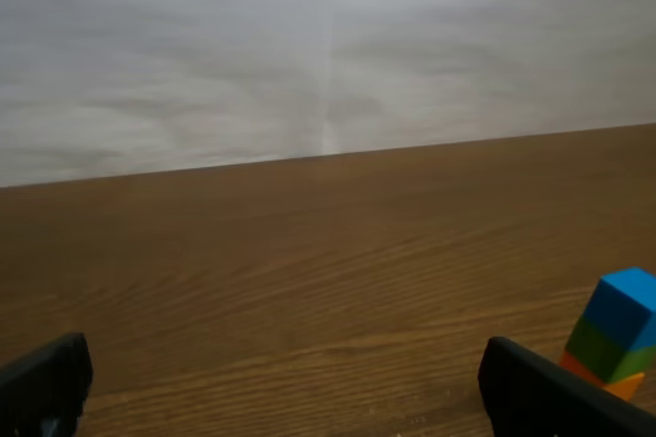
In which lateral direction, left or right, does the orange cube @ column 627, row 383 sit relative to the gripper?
Right
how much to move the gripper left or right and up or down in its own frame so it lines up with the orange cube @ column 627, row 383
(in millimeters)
197 mm to the right and 118 mm down
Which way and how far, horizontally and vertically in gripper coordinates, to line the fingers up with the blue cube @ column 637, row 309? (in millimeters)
180 mm to the right and 62 mm down
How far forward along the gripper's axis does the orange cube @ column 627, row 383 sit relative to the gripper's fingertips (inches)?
3.9 in
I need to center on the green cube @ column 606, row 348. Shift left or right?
Right
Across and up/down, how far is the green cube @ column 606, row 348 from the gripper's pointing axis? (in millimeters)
177 mm to the right and 92 mm down
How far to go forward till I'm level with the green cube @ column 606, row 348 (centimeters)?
10.1 cm
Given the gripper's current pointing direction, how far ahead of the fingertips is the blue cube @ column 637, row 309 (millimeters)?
97 mm
